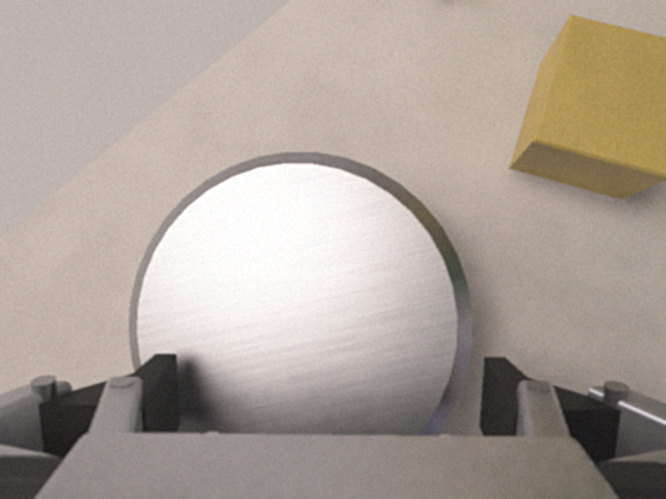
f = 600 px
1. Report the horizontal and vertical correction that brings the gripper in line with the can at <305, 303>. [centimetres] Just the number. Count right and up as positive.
(-0.6, +1.9)
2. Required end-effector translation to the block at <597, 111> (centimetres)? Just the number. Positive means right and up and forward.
(+6.3, +6.3, +1.8)
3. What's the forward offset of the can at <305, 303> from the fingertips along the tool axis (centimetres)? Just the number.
0.8
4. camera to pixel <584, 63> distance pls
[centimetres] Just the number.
14.3
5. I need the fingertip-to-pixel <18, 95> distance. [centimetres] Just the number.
14.0
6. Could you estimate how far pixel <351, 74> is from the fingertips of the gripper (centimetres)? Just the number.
9.6
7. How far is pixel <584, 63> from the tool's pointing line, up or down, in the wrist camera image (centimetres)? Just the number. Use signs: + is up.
+7.4
